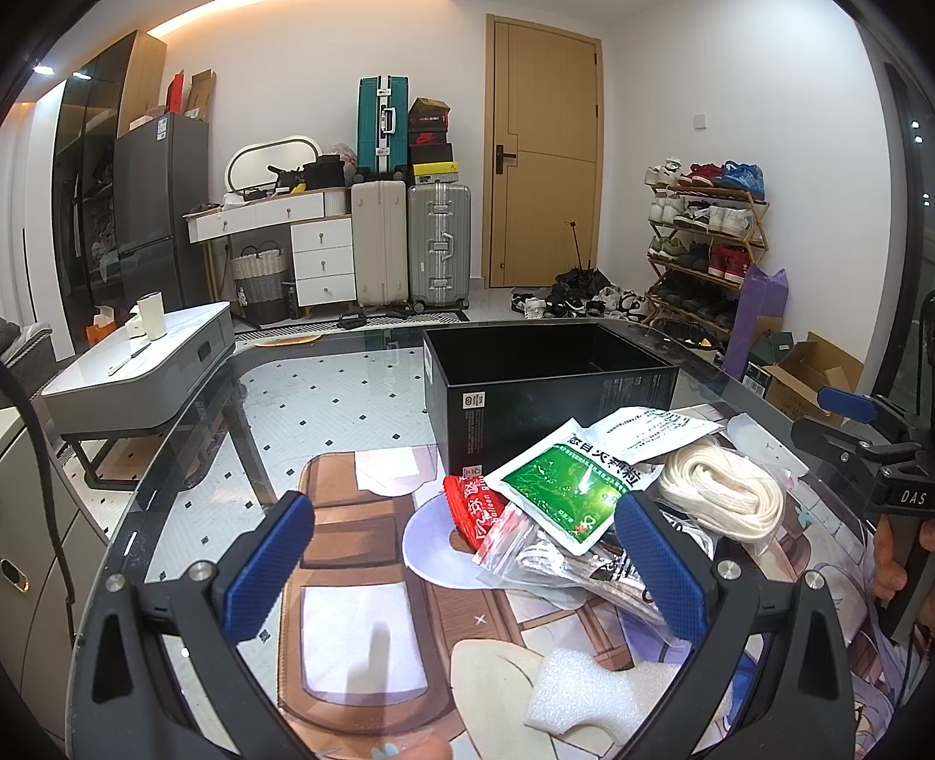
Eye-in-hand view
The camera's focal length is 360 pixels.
[request] Does a 5.4cm opening suffice to grasp the red packet near x=475, y=507 across its width? Write 1 for yes and 0 for no.
[reply] 1
[request] Tell me the distance between the camera and the red packet near x=475, y=507.
[reply] About 18.3cm from the camera.
[request] Any idea how far the black box near x=501, y=386 is from the red packet near x=475, y=507?
[reply] Looks like 6.9cm.
